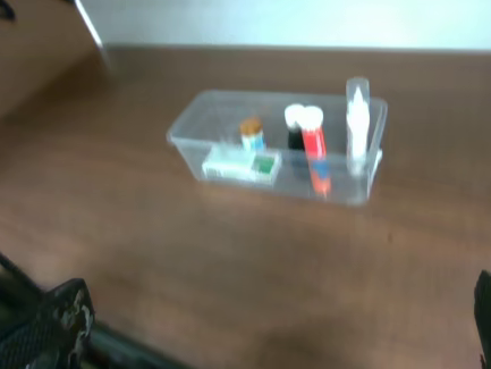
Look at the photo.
1. How far must the arm move sideways so the gripper is aligned with the white bottle at 358,94? Tell me briefly.
Taken left-right from the claw, the white bottle at 358,94 is located 4.6 in right.
2. How far must the arm move sideways so the gripper is aligned with the white cap at 296,111? Tell me briefly.
Taken left-right from the claw, the white cap at 296,111 is located 1.4 in right.
